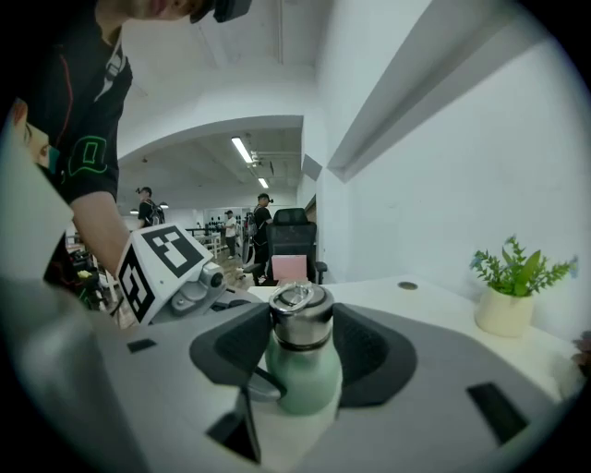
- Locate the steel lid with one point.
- (x=300, y=319)
